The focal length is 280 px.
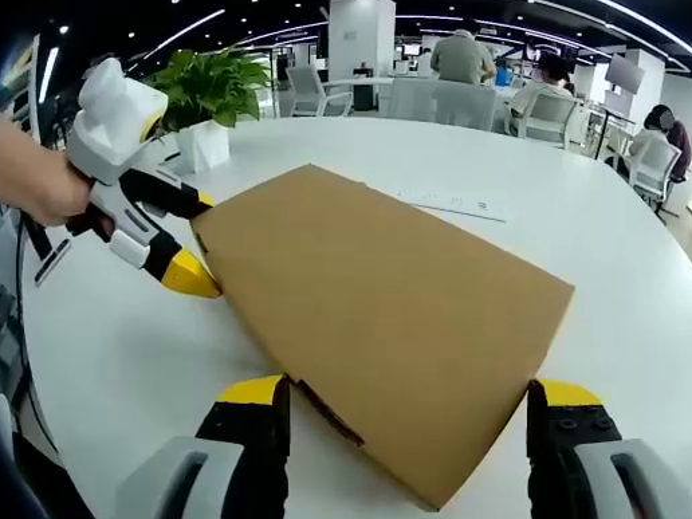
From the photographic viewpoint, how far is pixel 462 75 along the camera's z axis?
191.1 centimetres

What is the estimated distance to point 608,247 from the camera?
0.977ft

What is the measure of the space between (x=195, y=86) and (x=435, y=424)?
2.394 ft

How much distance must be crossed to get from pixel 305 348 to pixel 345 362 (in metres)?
0.022

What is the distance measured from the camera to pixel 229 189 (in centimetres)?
53.1

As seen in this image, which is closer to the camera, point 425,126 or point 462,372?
point 462,372

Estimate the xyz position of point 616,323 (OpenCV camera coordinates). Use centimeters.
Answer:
(29.2, 7.5, 19.8)

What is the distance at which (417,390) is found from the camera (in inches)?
4.26

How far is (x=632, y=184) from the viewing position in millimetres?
1441

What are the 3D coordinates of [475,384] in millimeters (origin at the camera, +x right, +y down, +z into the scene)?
(54, 55, 104)

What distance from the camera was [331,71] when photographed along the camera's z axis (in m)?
4.330

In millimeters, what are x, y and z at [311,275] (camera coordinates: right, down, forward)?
(-21, 10, 169)

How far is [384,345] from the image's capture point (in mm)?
128

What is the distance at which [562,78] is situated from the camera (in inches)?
54.04

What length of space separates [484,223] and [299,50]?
6.498 metres

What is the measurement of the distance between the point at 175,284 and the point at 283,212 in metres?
0.104

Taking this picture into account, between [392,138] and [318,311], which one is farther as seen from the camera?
[392,138]

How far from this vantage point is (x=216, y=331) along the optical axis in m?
0.262

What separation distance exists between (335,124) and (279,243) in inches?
33.46

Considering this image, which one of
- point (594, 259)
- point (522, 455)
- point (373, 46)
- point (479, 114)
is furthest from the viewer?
point (373, 46)

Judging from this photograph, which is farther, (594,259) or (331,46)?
(331,46)

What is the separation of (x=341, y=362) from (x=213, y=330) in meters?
0.195

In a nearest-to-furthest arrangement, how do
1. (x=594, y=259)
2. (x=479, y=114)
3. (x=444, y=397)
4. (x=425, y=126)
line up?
1. (x=444, y=397)
2. (x=594, y=259)
3. (x=425, y=126)
4. (x=479, y=114)
